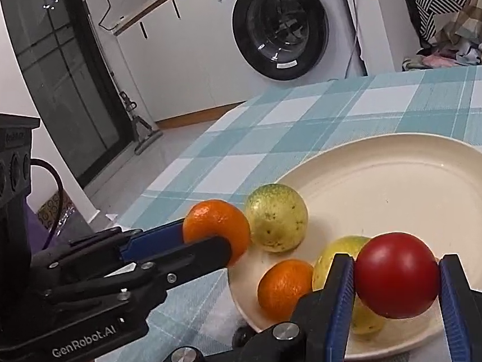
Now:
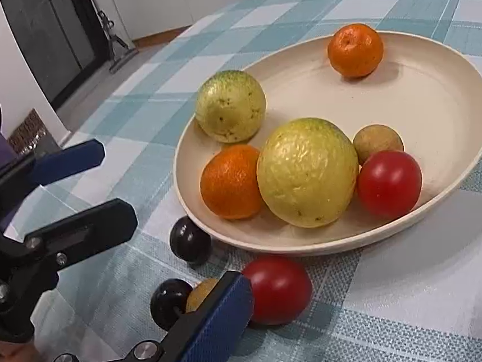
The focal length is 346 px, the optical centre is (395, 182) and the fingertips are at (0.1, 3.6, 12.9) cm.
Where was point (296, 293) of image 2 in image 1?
out of view
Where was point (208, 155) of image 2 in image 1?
[259, 267]
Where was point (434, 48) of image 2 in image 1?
[455, 147]
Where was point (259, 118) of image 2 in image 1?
[303, 229]
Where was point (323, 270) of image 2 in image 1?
out of view
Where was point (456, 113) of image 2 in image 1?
out of view
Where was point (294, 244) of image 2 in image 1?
[349, 348]
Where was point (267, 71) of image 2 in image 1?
[303, 177]
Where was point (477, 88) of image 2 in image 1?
out of view
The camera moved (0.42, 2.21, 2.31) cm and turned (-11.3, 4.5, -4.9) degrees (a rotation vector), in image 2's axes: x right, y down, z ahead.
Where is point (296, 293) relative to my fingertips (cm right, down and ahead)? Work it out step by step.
In image 1: out of view, so can't triangulate
Estimated depth ≈ 13.5 cm
Right of the camera ≈ -4.1 cm
Down from the camera ≈ 4.7 cm
From the fingertips = (right, down, depth) - fingertips = (-4.1, 4.7, 13.5) - (0.1, 3.6, 12.9) = (-4.2, 1.1, 0.6) cm
Between the fingers? maybe
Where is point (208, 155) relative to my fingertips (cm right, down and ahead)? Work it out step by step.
In image 1: (259, 267)
Lens distortion: too large to triangulate
Estimated depth ≈ 21.1 cm
Right of the camera ≈ -12.8 cm
Down from the camera ≈ -1.8 cm
From the fingertips = (right, down, depth) - fingertips = (-12.8, -1.8, 21.1) - (0.1, 3.6, 12.9) = (-12.9, -5.4, 8.2) cm
Between the fingers? no
